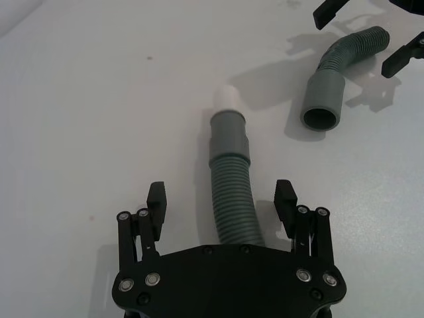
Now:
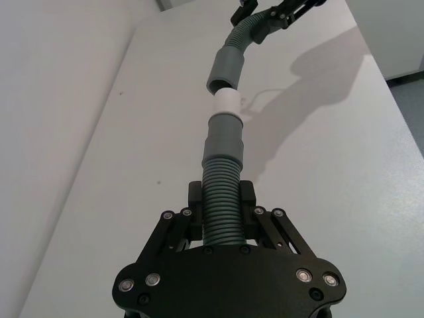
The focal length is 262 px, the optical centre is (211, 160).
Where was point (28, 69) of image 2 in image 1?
out of view
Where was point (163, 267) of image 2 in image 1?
on the gripper
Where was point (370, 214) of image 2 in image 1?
out of view
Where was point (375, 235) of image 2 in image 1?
out of view
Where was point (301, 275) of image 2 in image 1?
on the gripper
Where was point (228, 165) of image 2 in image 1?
moved
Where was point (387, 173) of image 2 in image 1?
out of view
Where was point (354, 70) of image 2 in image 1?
out of view
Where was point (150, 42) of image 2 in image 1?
out of view
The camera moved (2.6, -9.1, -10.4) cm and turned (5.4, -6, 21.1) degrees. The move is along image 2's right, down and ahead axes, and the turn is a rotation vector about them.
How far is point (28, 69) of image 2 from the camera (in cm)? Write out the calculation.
In image 1: out of view, so can't triangulate
Estimated depth ≈ 33.9 cm
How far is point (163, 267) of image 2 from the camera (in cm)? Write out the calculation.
In image 1: it moves with the camera, so can't triangulate
Estimated depth ≈ 9.5 cm
